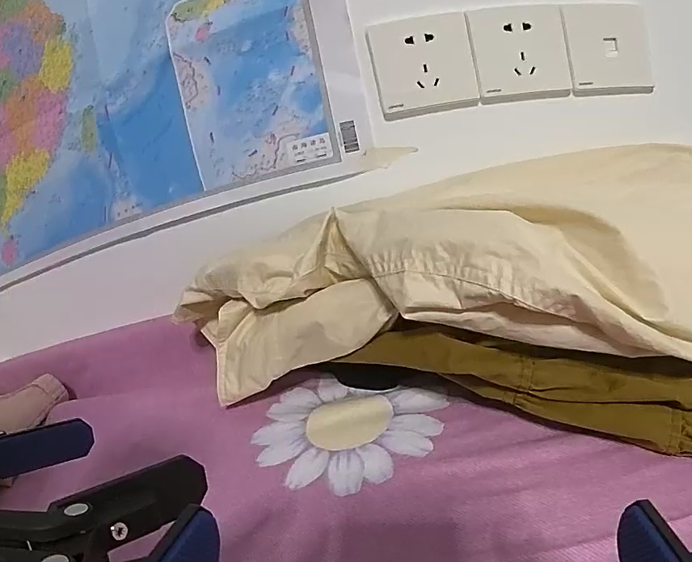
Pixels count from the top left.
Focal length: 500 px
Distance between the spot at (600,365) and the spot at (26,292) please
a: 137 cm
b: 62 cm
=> b
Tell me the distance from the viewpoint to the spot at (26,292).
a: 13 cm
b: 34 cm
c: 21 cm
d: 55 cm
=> d
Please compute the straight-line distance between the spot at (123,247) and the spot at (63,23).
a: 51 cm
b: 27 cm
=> b
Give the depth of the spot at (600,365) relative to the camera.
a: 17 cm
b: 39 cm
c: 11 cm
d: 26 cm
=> d
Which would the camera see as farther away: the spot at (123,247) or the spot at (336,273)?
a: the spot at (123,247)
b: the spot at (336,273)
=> a
